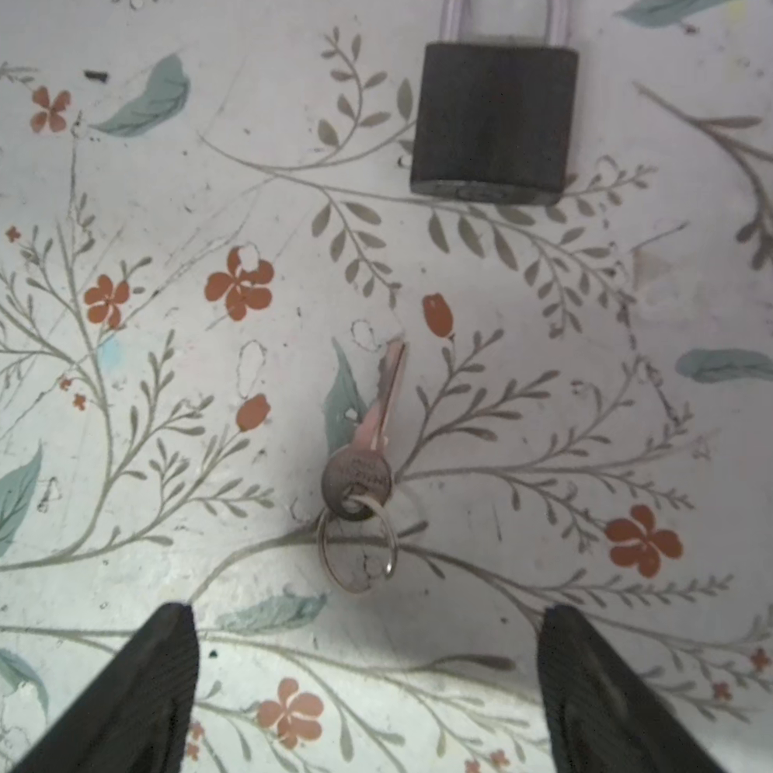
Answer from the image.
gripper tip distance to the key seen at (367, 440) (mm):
39
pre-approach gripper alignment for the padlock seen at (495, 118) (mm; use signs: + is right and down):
27, -77
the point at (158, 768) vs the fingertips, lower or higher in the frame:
lower
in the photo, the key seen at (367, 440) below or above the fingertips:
above
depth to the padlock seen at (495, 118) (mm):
105
